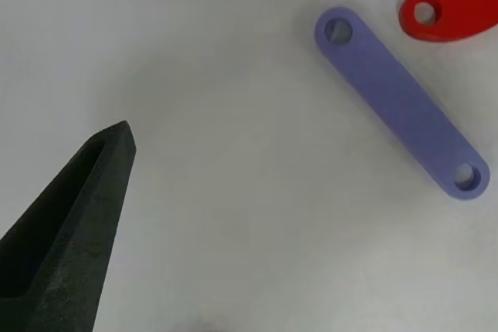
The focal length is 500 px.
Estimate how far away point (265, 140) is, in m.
0.190
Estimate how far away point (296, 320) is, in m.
0.196
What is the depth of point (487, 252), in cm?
19.2
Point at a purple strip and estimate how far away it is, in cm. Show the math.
Location: (399, 104)
Opposite edges: (322, 13), (480, 194)
Span in pixels = √((480 − 322)² + (194 − 13)²) = 240 px
Real span ≈ 8.7 cm
Distance from the camera = focal length × real span / span in pixels = 500 × 8.7 / 240 = 18.1 cm
